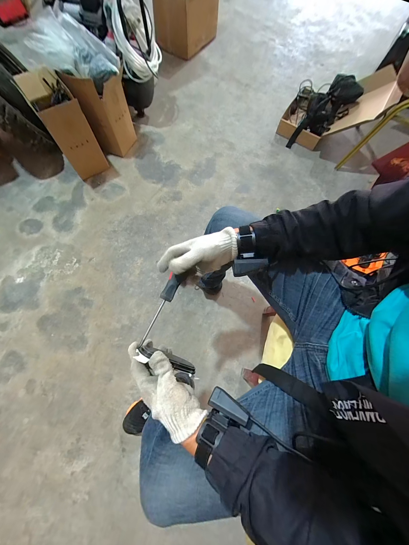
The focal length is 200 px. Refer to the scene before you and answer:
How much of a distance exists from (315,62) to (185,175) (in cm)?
113.5

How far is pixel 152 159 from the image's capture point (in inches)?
47.86

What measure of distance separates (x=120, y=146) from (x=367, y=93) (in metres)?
1.30

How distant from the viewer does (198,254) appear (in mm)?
378

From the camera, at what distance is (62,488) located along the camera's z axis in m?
0.69

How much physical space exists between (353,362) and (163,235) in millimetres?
893

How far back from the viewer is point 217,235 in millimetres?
406

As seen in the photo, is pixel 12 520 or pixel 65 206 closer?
pixel 12 520

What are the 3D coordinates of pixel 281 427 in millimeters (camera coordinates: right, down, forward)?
(128, 259, 334)

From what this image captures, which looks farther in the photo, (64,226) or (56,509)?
(64,226)

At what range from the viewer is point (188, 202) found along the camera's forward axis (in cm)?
108.3

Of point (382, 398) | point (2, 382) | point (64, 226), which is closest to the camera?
point (382, 398)

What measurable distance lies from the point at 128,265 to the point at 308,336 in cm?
81.7

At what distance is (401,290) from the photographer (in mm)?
284

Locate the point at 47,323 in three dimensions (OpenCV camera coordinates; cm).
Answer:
(-67.2, 21.6, 85.4)

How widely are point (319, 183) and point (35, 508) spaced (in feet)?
5.99

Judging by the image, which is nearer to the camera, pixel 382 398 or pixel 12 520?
pixel 382 398

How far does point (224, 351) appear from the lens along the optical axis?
0.84 meters

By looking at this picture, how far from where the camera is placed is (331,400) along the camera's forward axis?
0.26 metres

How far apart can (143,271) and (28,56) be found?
39.02 inches

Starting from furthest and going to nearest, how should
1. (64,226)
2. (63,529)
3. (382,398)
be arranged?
1. (64,226)
2. (63,529)
3. (382,398)

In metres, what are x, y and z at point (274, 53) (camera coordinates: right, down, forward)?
(0.490, -1.538, 1.401)

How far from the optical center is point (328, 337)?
35.1 cm
